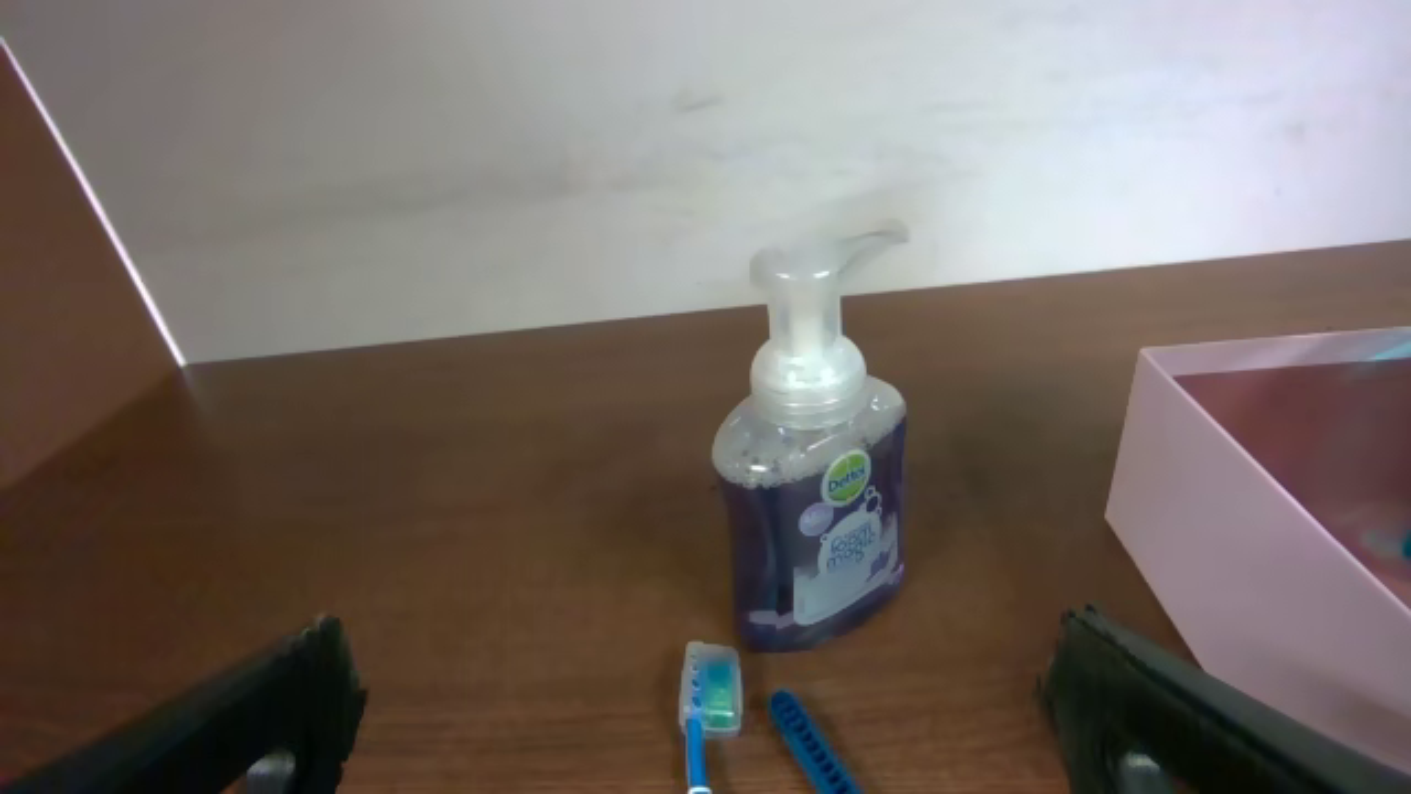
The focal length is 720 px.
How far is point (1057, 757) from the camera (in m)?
0.25
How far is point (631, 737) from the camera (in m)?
0.28
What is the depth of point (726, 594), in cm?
33.7
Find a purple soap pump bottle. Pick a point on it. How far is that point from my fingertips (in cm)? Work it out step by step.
Where the fingertips would meet: pixel (699, 652), depth ≈ 9.5 cm
Purple soap pump bottle: pixel (805, 453), depth ≈ 25.4 cm
Forward = object depth - fingertip depth = 25.4 - 9.5 = 15.9 cm
Right of the fingertips ≈ 3.6 cm
Down from the fingertips ≈ -1.4 cm
Total distance = sqrt(forward^2 + right^2 + down^2) = sqrt(15.9^2 + 3.6^2 + (-1.4)^2) = 16.4 cm
